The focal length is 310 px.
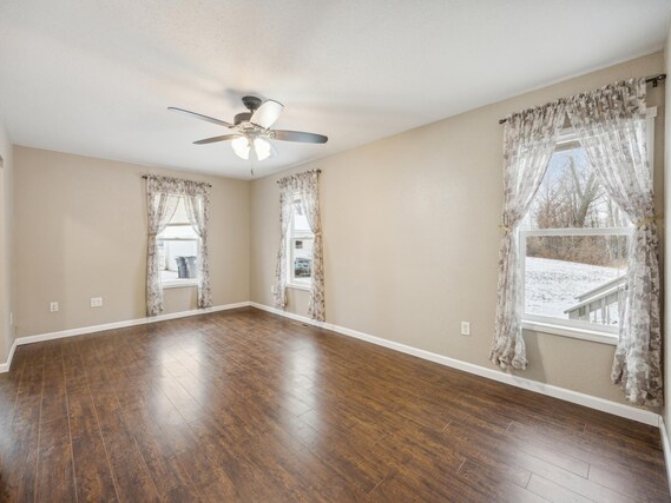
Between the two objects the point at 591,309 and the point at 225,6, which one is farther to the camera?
the point at 591,309

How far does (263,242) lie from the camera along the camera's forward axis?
20.0 ft

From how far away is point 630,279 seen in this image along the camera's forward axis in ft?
7.54

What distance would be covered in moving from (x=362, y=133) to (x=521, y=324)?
2.66m

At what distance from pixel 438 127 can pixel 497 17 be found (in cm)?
158

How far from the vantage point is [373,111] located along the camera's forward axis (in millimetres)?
3169

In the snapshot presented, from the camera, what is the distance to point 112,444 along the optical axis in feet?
6.65

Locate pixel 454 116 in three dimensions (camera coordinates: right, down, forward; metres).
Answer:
(1.23, -1.40, 3.30)

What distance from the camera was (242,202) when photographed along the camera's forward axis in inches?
249

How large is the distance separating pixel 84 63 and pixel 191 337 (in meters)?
3.34

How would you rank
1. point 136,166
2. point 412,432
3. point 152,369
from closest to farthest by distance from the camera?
1. point 412,432
2. point 152,369
3. point 136,166

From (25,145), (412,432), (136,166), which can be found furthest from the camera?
(136,166)

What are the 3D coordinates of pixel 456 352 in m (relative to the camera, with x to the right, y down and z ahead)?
(1.26, 1.06, 3.33)

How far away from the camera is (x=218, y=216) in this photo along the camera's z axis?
19.6ft

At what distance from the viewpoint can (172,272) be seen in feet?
18.4

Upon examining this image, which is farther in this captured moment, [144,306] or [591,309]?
[144,306]

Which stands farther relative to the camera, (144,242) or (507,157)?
(144,242)

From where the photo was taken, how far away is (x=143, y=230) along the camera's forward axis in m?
5.03

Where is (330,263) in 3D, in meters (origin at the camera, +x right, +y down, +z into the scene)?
(-0.08, 0.18, 4.76)

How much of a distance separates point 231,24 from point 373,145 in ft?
8.32

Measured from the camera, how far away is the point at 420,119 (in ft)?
11.2

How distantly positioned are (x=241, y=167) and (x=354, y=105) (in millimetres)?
2894

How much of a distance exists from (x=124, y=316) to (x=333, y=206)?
12.2ft
